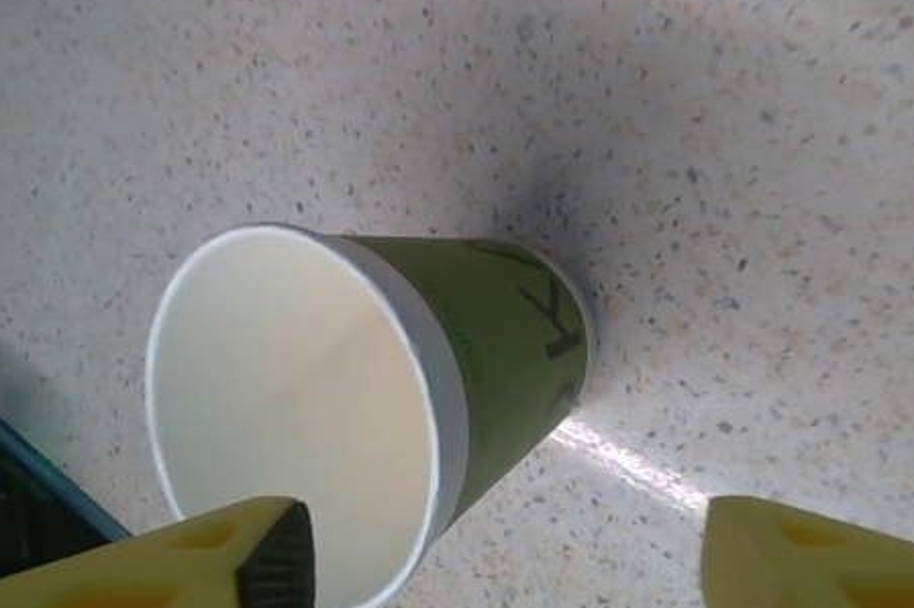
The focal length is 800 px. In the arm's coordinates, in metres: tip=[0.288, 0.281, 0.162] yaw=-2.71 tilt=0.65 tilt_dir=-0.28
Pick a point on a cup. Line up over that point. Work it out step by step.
Cup: pixel (458, 378)
Spot straight below the gripper: (773, 332)
Error right in the picture ≈ -0.040 m
Error up in the picture ≈ 0.003 m
Picture right, in the arm's axes = (cos(yaw), sin(yaw)) = (cos(-2.71), sin(-2.71)) = (-0.908, -0.418)
Picture up, in the arm's axes = (-sin(yaw), cos(yaw)) = (0.418, -0.908)
Move = error right * picture right + error up * picture up = -0.040 * (-0.908, -0.418) + 0.003 * (0.418, -0.908) = (0.038, 0.014) m
New position = tip + move = (0.288, 0.281) + (0.038, 0.014) = (0.326, 0.295) m
Distance to move = sqrt(0.038^2 + 0.014^2) = 0.040 m
Lined up before moving (within 0.02 m)? 0.040 >= 0.02, so no
